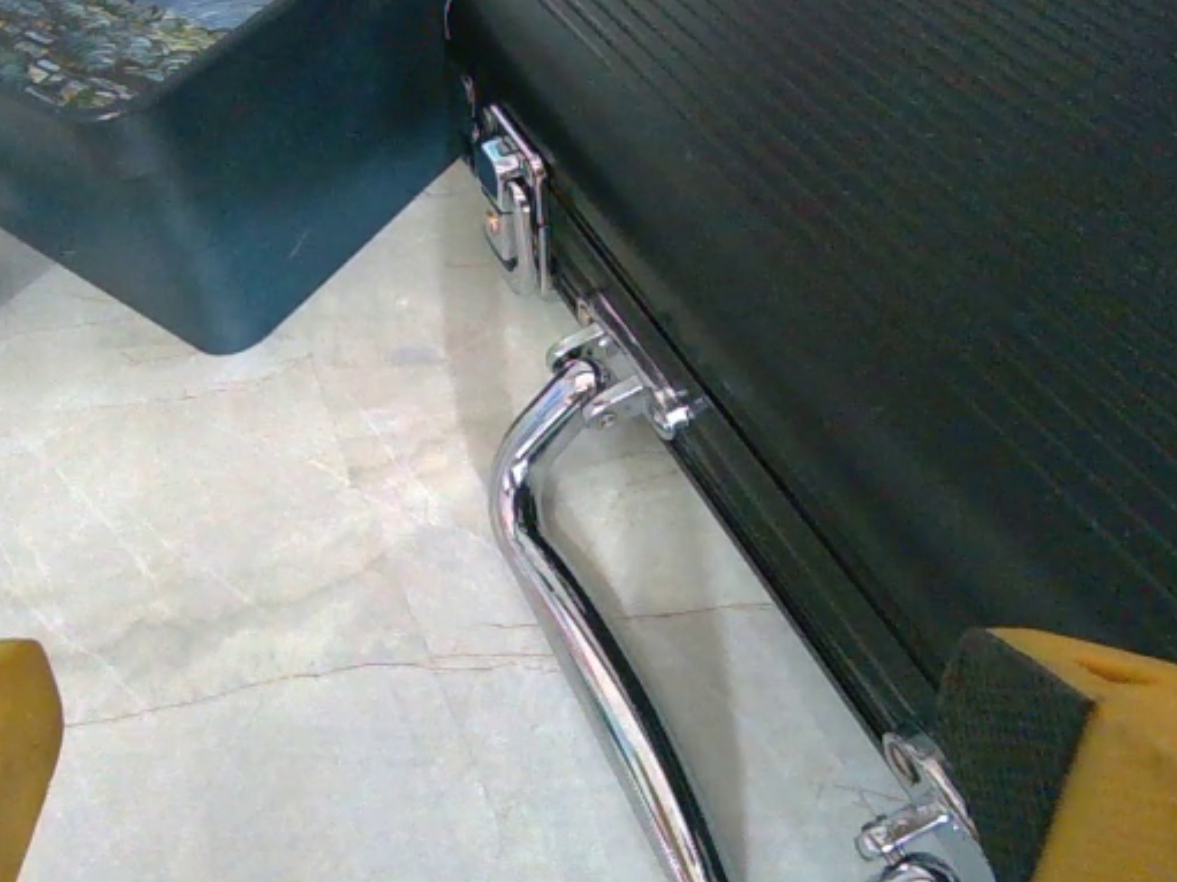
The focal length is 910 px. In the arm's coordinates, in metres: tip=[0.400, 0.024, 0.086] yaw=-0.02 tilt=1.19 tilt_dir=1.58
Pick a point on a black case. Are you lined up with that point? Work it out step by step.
Black case: pixel (878, 111)
Going straight down, the gripper lands at: (542, 859)
Error right in the image ≈ 0.066 m
Error up in the image ≈ 0.097 m
Image right, in the arm's axes = (cos(yaw), sin(yaw)) = (cos(-0.02), sin(-0.02)) = (1.000, -0.020)
Image up, in the arm's axes = (-sin(yaw), cos(yaw)) = (0.020, 1.000)
Move = error right · image right + error up · image up = 0.066 · (1.000, -0.020) + 0.097 · (0.020, 1.000) = (0.068, 0.096) m
Goal = tip + move = (0.400, 0.024) + (0.068, 0.096) = (0.468, 0.120) m
Length of the move = √(0.068² + 0.096²) = 0.118 m
Lined up (within 0.02 m)? 0.118 ≥ 0.02, so no
